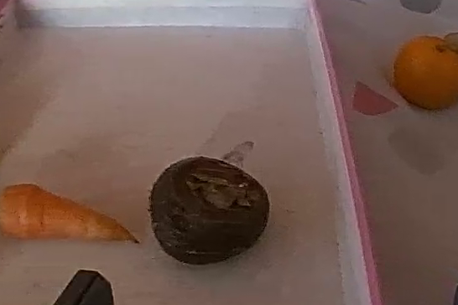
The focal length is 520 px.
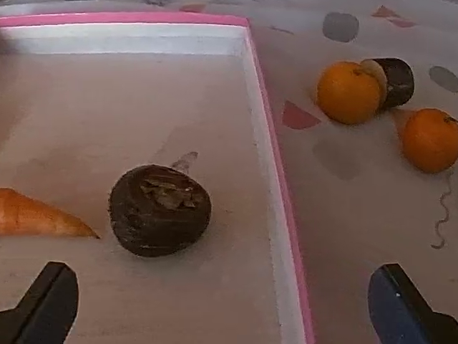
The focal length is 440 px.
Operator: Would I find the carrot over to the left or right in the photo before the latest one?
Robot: left
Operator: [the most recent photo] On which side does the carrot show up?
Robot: left
